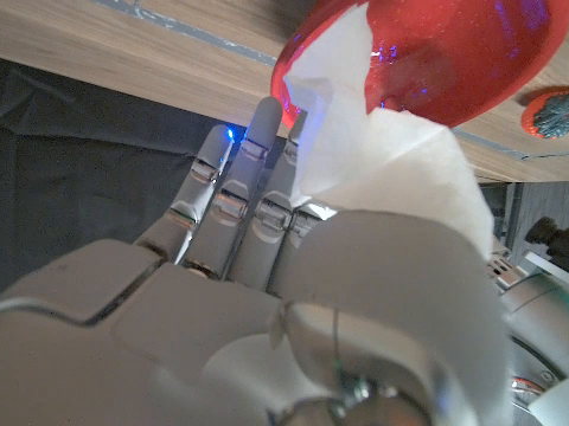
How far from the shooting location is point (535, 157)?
49.1 cm

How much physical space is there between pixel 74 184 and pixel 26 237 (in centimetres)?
11.6

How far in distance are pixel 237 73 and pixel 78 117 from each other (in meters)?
0.318

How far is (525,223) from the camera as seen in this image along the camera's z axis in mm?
855

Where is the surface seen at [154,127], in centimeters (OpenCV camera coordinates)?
(-24.7, -15.0, 48.2)

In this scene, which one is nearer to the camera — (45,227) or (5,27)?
(5,27)

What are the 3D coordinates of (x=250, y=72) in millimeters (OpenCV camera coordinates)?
(-43, -159, 327)

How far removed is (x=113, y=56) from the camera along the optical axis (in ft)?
1.078

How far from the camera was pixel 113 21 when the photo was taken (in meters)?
0.260

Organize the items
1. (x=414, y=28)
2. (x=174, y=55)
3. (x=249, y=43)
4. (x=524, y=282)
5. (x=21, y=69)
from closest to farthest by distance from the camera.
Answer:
1. (x=524, y=282)
2. (x=414, y=28)
3. (x=249, y=43)
4. (x=174, y=55)
5. (x=21, y=69)

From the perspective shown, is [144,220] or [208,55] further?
[144,220]

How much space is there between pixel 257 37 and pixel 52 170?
0.423 metres

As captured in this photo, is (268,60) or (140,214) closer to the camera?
(268,60)

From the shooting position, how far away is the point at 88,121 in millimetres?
442

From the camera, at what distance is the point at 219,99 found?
0.425 m

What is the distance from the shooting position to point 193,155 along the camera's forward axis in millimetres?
511

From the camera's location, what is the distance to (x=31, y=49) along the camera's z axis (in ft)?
1.107

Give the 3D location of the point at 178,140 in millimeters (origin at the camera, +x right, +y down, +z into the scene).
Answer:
(-208, -131, 499)

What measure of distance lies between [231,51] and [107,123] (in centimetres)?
31.2

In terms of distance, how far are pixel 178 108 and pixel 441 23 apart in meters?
0.434

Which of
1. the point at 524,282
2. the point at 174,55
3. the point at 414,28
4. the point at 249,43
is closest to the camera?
the point at 524,282

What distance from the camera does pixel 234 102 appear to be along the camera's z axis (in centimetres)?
42.7

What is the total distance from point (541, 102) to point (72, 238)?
672 millimetres
